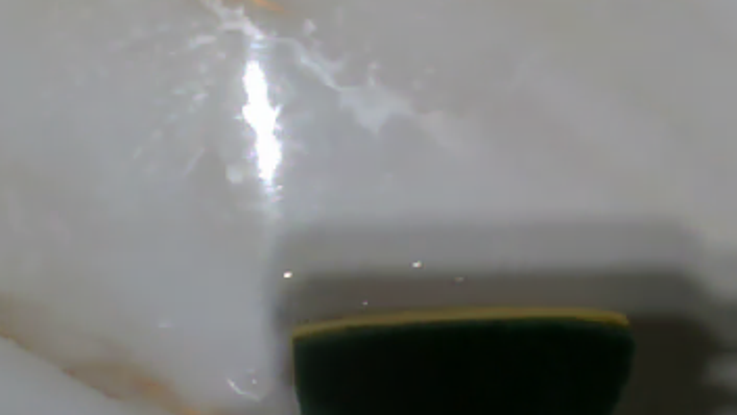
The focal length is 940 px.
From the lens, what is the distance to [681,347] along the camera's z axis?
0.217m

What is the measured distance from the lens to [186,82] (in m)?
0.208

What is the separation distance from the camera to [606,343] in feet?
0.592

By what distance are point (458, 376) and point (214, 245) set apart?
0.069m

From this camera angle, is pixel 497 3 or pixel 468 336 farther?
pixel 497 3

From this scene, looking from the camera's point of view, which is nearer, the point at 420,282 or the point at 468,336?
the point at 468,336

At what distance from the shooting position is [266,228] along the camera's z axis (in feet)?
0.687

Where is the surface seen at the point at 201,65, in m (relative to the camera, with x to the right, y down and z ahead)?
(-0.037, -0.031, 0.209)

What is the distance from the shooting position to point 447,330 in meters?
0.171

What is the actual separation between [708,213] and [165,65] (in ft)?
0.410

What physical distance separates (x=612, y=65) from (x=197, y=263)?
102 mm

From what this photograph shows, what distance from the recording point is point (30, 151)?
205 millimetres

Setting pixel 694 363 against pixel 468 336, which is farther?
pixel 694 363

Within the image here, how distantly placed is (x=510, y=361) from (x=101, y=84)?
0.107 m

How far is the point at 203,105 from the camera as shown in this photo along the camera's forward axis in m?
0.209

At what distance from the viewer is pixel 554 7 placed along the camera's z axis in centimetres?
21.6

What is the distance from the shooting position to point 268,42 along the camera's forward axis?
21.0 cm

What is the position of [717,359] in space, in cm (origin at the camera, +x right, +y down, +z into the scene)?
(7.8, 3.4, 21.8)

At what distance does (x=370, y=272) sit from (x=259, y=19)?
6.1 centimetres

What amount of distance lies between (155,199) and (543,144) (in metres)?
0.087

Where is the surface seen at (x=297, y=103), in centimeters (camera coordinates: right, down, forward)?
(-1.6, -2.3, 21.0)
